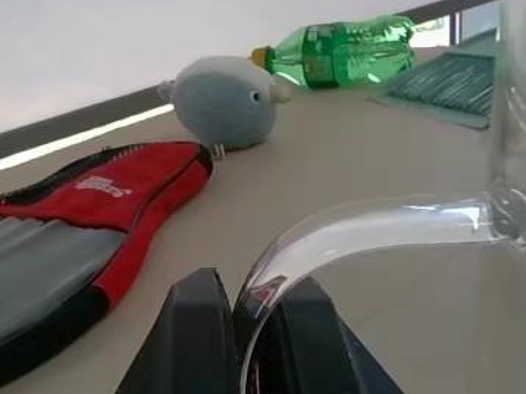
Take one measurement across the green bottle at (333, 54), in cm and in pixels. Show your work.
Actual size ≈ 5.9 cm
Opposite edges: (330, 24), (338, 85)
Apparent size = √((338 - 330)² + (85 - 24)²) = 62 px
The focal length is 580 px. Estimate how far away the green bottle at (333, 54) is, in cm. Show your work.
Depth = focal length · actual size / apparent size = 580 · 5.9 / 62 = 55.2 cm
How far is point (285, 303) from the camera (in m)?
0.08
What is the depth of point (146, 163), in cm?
38.4
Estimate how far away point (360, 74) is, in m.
0.56
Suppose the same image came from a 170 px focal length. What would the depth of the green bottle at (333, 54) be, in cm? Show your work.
Depth = focal length · actual size / apparent size = 170 · 5.9 / 62 = 16.2 cm
